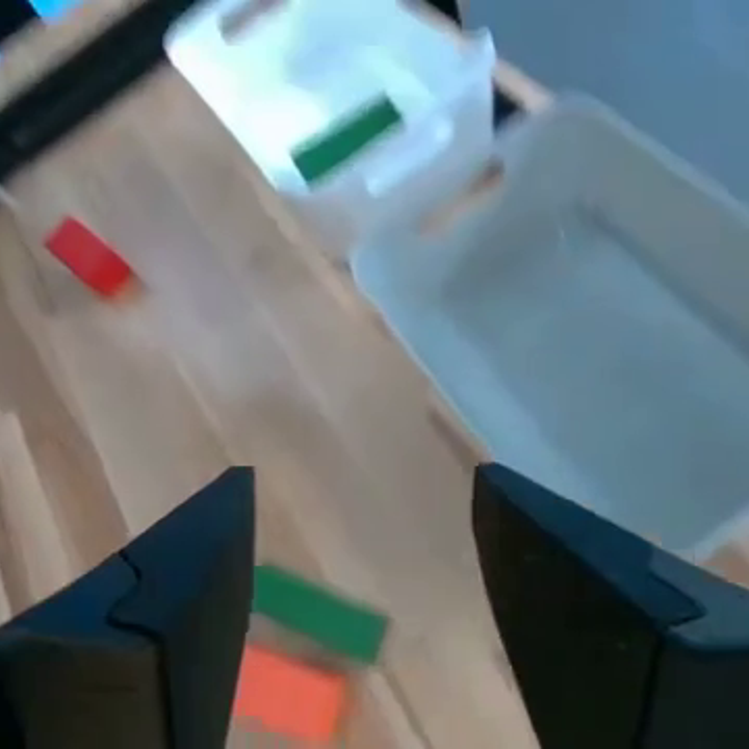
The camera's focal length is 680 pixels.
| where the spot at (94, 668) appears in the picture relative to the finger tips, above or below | below |
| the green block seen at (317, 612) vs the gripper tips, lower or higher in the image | lower |
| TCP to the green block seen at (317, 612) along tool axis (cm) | 17.9 |
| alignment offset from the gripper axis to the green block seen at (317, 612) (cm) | 0.5 left, then 17.3 down |
